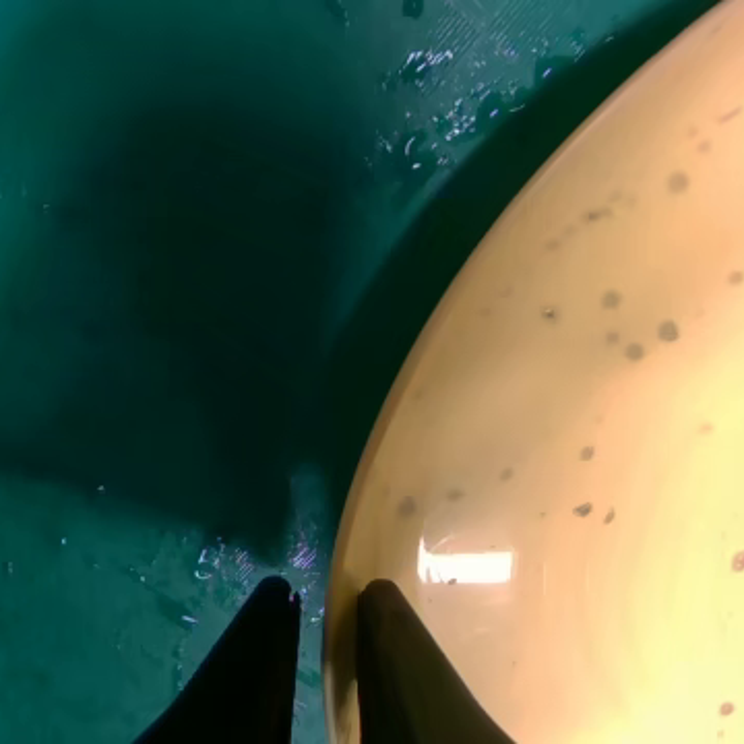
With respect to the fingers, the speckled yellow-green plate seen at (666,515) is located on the right.
